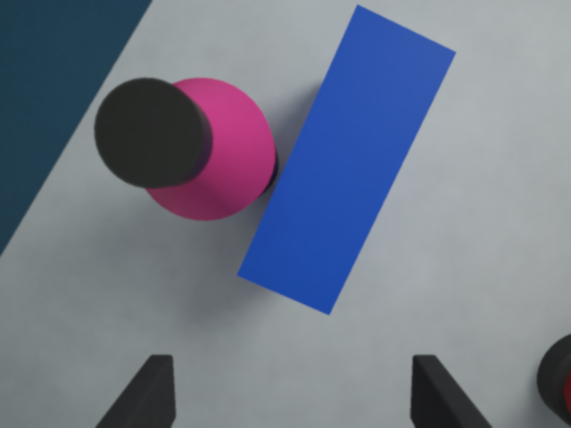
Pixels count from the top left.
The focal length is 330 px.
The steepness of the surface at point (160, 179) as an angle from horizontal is 0 deg.
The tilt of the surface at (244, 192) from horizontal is 64 deg.
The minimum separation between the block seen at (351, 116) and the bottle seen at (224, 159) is 0.5cm.
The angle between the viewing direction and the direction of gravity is 6 deg.
